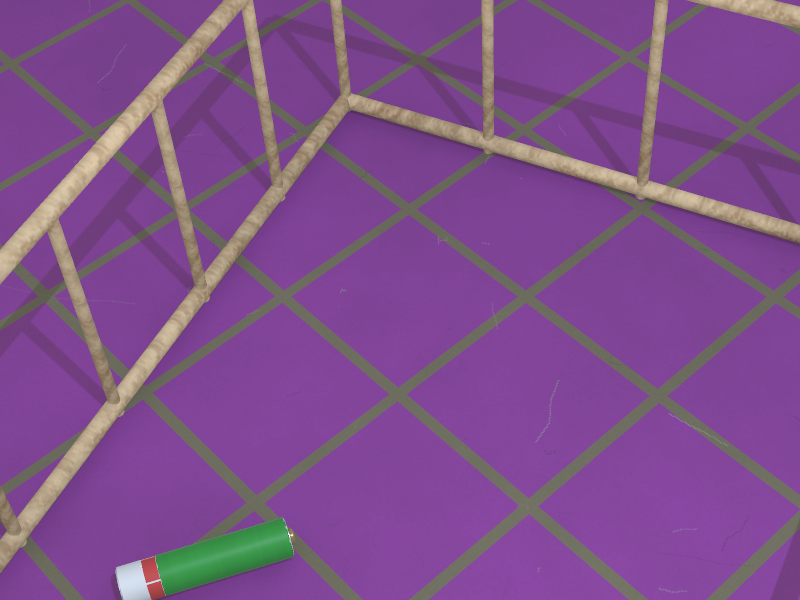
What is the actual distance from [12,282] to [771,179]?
238 mm

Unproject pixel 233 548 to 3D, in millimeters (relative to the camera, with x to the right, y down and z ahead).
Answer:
(-42, 62, 353)

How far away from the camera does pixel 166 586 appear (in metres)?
0.351

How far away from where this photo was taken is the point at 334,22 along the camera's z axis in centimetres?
44.5

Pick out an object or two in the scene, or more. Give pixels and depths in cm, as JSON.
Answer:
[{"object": "battery", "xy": [206, 561], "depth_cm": 35.2}]

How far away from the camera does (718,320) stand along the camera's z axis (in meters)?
0.406

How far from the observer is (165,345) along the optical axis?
15.93 inches

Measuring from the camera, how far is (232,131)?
1.541ft

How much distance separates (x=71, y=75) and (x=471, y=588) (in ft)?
0.803

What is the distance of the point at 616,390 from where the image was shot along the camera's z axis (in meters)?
0.392

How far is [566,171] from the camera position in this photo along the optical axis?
44.4 centimetres

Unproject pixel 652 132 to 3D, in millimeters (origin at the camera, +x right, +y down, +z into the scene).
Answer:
(75, -50, 418)

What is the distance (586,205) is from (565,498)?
10.8 centimetres

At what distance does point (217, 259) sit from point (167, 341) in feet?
0.107

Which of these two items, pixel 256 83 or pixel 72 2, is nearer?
pixel 256 83

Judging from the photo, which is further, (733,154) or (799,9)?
(733,154)

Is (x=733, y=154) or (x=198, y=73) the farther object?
(x=198, y=73)

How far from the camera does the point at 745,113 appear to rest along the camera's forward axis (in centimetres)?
46.2
